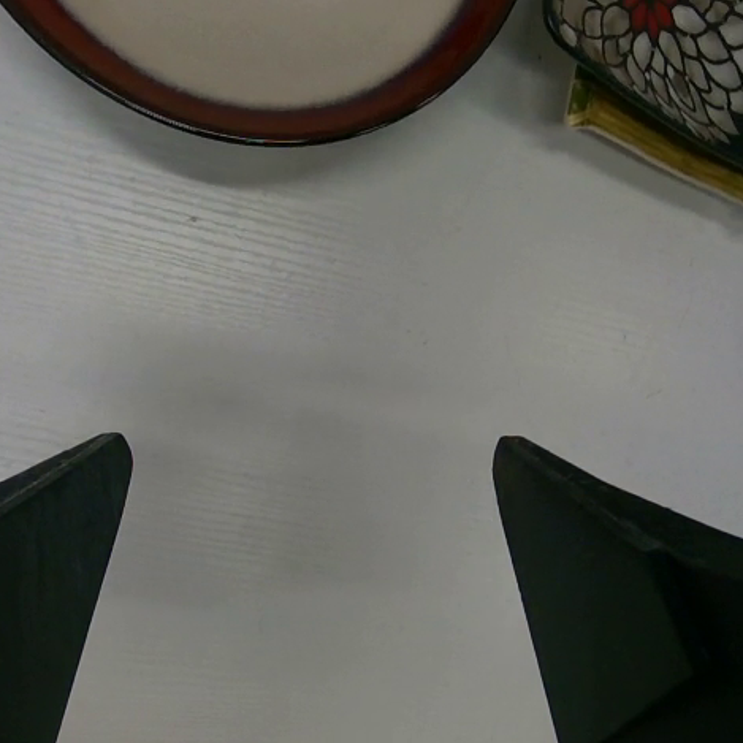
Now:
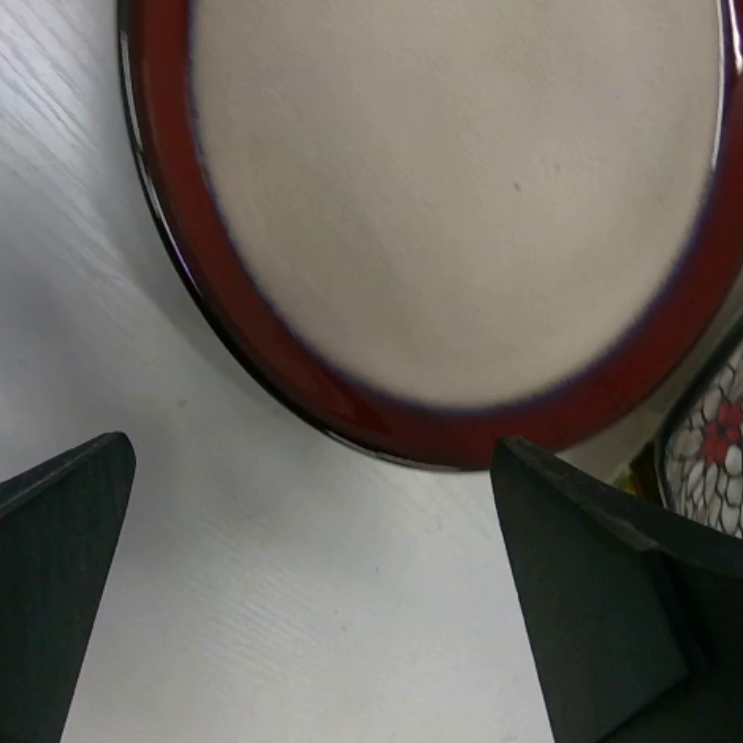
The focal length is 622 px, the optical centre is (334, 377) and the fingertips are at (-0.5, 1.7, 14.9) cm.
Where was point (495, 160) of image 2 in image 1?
out of view
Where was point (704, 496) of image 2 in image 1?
[670, 63]
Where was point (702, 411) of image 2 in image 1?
out of view
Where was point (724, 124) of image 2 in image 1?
out of view
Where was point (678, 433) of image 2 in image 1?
[584, 15]
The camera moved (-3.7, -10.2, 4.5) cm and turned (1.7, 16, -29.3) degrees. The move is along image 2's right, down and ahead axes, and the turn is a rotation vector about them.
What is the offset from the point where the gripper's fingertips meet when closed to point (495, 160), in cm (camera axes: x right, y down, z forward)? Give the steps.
In image 1: out of view, so can't triangulate
Depth ≈ 18.8 cm
Right of the camera = (x - centre x) · depth / focal length = (495 - 334) · 18.8 / 622 = 4.9 cm
Down from the camera = (y - centre y) · depth / focal length = (160 - 377) · 18.8 / 622 = -6.6 cm
Offset = (right, down, depth) - fingertips = (4.9, -6.6, 18.8) - (-0.5, 1.7, 14.9) = (5.4, -8.3, 3.9) cm
Is that point where the fingertips would close? no
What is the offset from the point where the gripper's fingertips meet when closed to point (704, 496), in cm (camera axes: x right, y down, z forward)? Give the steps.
In image 1: (670, 63)
Lens distortion: small
Corrected for the turn = (670, 63) rotated by (-1.7, -16, 29.3) degrees = (562, 259)
Parallax in y = 259 - 496 = -237 px
Pixels from centre = 259 - 377 = -118 px
Depth = (focal length · move down - pixels from centre · move ahead) / parallax = (622 · (-10.2) - (-118) · 4.5) / (-237) = (-6344.4 - (-531)) / (-237) = -5813.4 / (-237) = 24.5 cm
Right of the camera ≈ 14.8 cm
Down from the camera ≈ 4.8 cm
Offset = (right, down, depth) - fingertips = (14.8, 4.8, 24.5) - (-0.5, 1.7, 14.9) = (15.3, 3.1, 9.6) cm
Is that point where the fingertips would close? no
